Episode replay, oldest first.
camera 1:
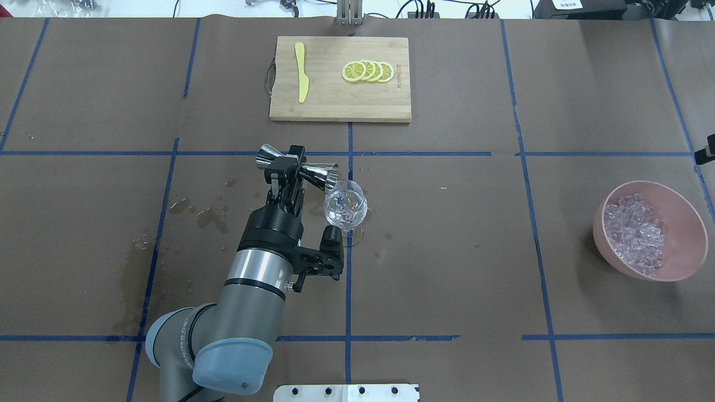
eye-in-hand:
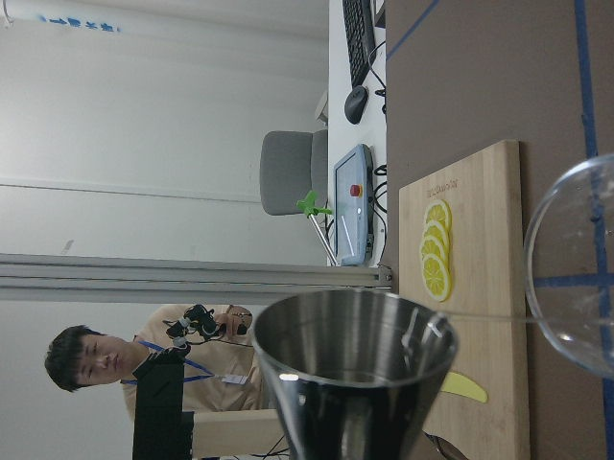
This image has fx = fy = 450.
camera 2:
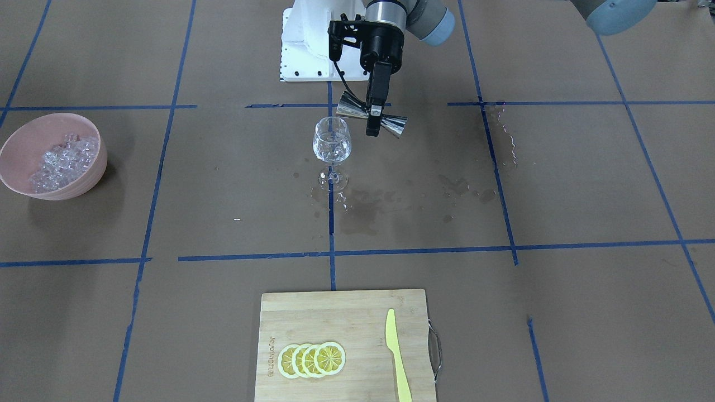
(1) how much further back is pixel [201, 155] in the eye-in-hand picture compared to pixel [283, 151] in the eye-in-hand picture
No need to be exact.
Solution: Pixel [201, 155] in the eye-in-hand picture sits deeper in the scene than pixel [283, 151] in the eye-in-hand picture, by 0.5 metres.
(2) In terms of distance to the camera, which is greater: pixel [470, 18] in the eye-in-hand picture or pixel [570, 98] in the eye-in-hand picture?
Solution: Of pixel [470, 18] in the eye-in-hand picture and pixel [570, 98] in the eye-in-hand picture, the one farther from the camera is pixel [470, 18] in the eye-in-hand picture.
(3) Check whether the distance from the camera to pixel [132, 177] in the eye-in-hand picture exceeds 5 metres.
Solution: no
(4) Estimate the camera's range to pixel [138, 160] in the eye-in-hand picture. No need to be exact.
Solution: The depth of pixel [138, 160] in the eye-in-hand picture is 2.6 metres.
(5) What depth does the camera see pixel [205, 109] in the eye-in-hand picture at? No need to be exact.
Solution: In camera coordinates, pixel [205, 109] in the eye-in-hand picture has a depth of 2.7 metres.
